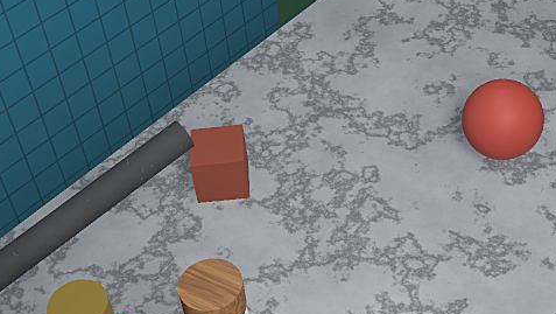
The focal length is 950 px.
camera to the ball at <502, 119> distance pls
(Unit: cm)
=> 74.6
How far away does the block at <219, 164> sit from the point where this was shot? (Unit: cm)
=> 75.8
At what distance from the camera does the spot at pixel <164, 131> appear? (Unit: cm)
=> 64.2
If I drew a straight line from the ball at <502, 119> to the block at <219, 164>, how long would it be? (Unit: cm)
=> 22.7
